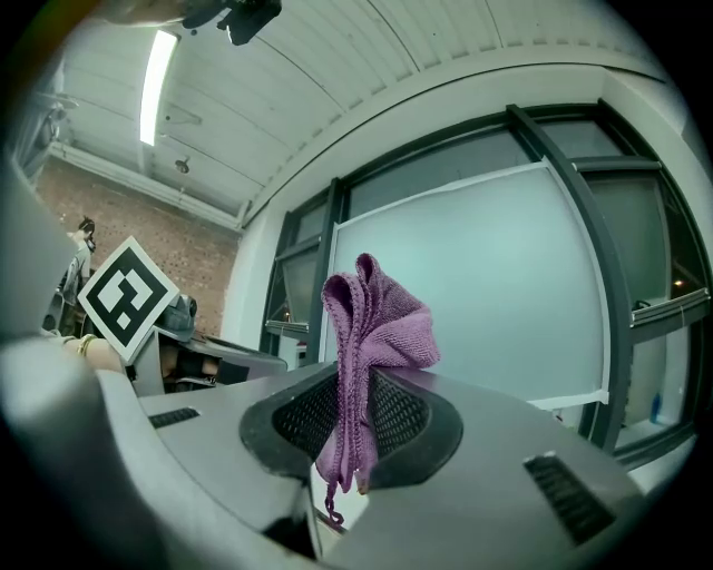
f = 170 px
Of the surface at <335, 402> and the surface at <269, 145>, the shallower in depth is the surface at <335, 402>.
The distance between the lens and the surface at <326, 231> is 4.5 feet.
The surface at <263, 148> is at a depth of 4.7 feet.
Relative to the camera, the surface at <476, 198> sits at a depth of 2.6 feet.
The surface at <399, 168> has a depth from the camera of 4.2 feet.
